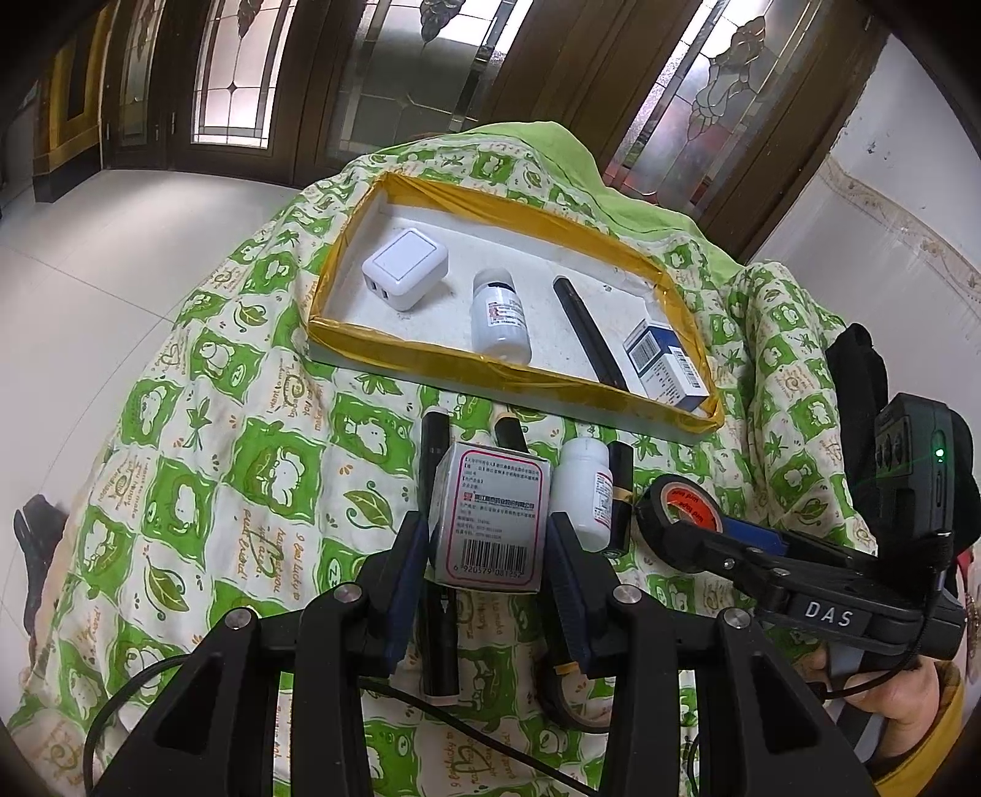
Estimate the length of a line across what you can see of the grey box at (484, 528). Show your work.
Actual span ≈ 4.6 cm
Endpoints: (478, 591), (493, 447)
Span in pixels = √((493 - 478)² + (591 - 447)²) = 145 px
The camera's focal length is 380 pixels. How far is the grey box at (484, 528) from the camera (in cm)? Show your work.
Distance from the camera = focal length · actual span / span in pixels = 380 · 4.6 / 145 = 12.1 cm
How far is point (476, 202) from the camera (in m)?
0.291
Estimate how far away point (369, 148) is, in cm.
101.4
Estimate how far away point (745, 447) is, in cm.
30.7
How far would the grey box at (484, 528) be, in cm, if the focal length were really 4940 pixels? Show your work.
Distance from the camera = focal length · actual span / span in pixels = 4940 · 4.6 / 145 = 156.7 cm
